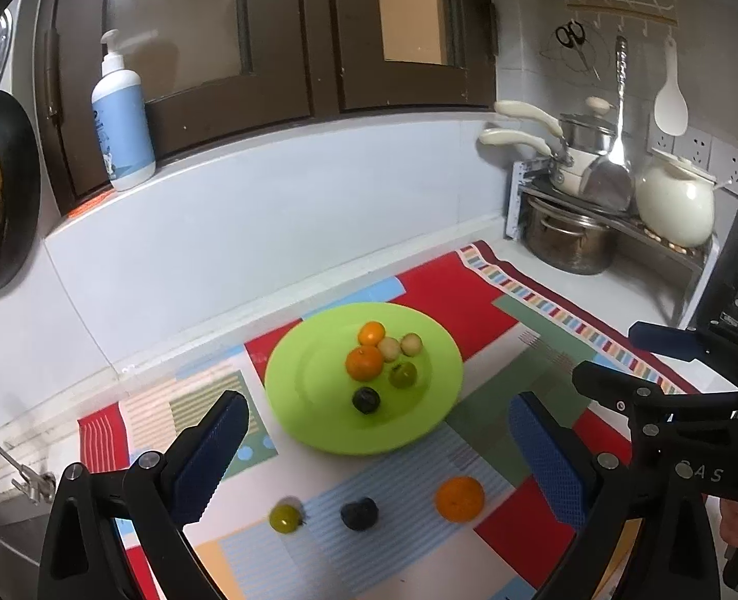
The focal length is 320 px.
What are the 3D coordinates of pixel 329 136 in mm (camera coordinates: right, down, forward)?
(-48, -192, 335)

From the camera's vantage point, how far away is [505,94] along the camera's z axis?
0.493 metres

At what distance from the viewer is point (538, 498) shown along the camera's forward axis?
210 mm

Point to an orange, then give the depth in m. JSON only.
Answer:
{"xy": [459, 492], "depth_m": 0.202}

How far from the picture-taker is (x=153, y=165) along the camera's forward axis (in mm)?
263

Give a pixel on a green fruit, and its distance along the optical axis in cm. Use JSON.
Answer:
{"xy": [402, 375], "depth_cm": 31.6}

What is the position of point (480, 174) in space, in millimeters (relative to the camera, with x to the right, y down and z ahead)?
(196, -221, 502)

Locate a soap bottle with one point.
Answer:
[121, 124]

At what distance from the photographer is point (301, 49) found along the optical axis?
0.311 m

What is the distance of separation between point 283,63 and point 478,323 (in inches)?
16.99

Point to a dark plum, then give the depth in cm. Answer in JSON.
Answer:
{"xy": [366, 399], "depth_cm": 29.4}

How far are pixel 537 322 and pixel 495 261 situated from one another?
0.163 m

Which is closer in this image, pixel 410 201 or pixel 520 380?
pixel 520 380

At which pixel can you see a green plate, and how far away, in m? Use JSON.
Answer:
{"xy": [304, 366], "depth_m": 0.358}

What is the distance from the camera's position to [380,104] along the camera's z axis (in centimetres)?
40.8

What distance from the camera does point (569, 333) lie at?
0.369 meters

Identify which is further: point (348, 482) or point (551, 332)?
point (551, 332)

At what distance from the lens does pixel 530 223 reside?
0.521 meters

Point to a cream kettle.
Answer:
(675, 201)

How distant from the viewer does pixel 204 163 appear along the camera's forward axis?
0.905 feet

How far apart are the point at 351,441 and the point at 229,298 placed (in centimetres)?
22.6

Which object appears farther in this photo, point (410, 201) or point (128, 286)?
point (410, 201)

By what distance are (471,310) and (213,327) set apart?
346 millimetres
